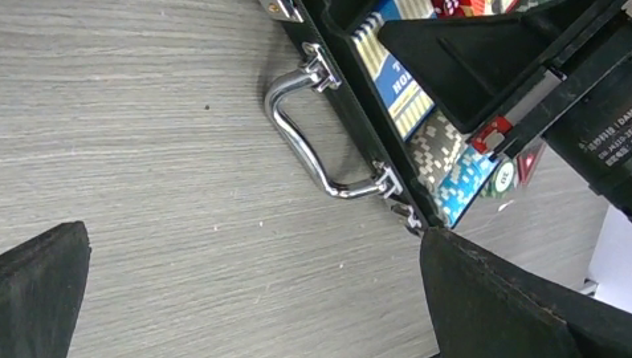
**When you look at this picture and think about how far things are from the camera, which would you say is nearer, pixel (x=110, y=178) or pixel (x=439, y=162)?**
pixel (x=110, y=178)

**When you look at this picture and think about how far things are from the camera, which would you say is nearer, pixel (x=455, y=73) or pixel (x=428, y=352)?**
pixel (x=455, y=73)

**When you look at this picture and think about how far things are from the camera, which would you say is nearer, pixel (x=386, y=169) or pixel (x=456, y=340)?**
pixel (x=456, y=340)

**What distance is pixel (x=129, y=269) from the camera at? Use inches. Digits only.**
11.9

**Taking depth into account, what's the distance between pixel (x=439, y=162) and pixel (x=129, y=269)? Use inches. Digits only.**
8.3

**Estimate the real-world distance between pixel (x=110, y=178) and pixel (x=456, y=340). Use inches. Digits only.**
8.1

